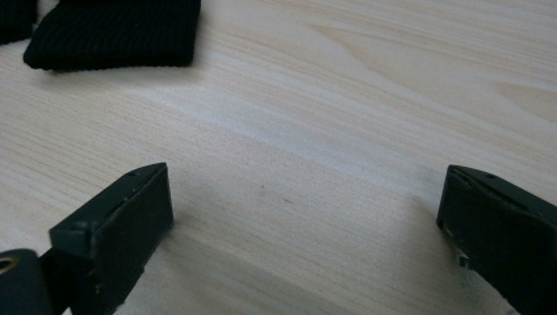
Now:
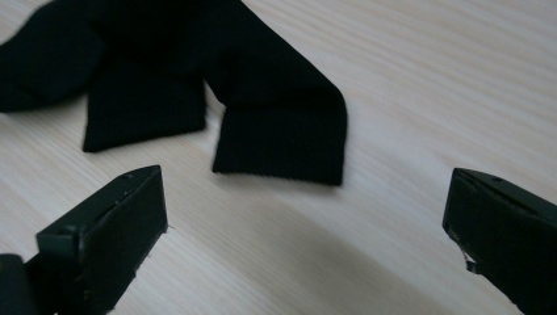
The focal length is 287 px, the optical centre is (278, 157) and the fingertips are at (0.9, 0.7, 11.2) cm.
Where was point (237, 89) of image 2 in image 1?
out of view
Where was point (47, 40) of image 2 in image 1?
out of view
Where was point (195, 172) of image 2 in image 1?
[12, 79]
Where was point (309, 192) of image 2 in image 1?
[160, 78]
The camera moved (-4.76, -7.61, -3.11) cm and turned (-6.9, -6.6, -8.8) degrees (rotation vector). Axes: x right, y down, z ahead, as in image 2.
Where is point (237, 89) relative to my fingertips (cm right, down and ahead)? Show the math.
In image 1: out of view, so can't triangulate
Estimated depth ≈ 17.9 cm
Right of the camera = (x - centre x) · depth / focal length = (237 - 278) · 17.9 / 287 = -2.6 cm
Down from the camera = (y - centre y) · depth / focal length = (89 - 157) · 17.9 / 287 = -4.2 cm
From the fingertips = (right, down, depth) - fingertips = (-2.6, -4.2, 17.9) - (0.9, 0.7, 11.2) = (-3.5, -4.9, 6.7) cm
Between the fingers? no
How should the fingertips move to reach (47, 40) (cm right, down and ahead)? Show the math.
In image 1: out of view, so can't triangulate
Estimated depth ≈ 20.0 cm
Right of the camera ≈ -16.2 cm
Down from the camera ≈ -8.3 cm
From the fingertips = (right, down, depth) - fingertips = (-16.2, -8.3, 20.0) - (0.9, 0.7, 11.2) = (-17.1, -9.0, 8.8) cm
Between the fingers? no
